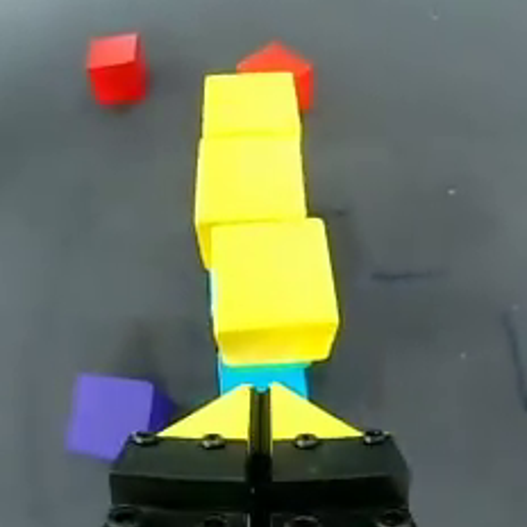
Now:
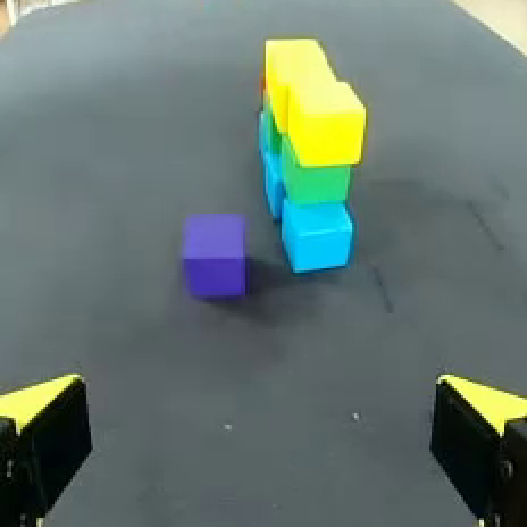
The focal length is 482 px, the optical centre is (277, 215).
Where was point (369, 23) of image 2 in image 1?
out of view
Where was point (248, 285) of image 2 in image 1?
hidden
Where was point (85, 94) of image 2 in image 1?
[22, 72]
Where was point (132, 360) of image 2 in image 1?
out of view
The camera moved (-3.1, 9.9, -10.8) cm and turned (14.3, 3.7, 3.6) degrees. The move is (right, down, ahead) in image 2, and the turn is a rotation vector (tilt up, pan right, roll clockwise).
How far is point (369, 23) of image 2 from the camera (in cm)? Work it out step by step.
In image 1: out of view, so can't triangulate
Estimated depth ~ 56.2 cm
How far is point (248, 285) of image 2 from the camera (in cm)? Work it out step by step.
In image 1: hidden, so can't triangulate
Estimated depth ~ 25.0 cm
